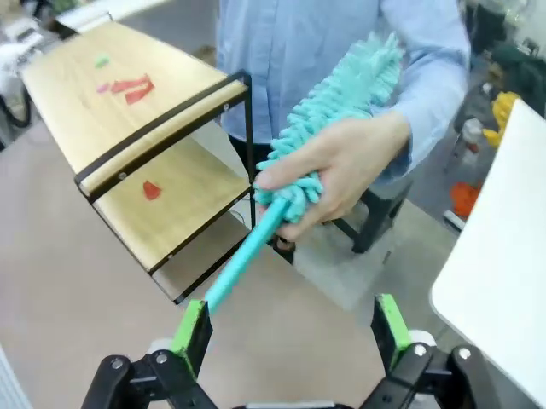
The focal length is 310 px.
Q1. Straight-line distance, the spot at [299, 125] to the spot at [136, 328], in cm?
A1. About 45.3 cm

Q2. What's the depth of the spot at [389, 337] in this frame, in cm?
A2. About 10.8 cm

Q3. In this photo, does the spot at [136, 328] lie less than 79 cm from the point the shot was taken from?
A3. Yes

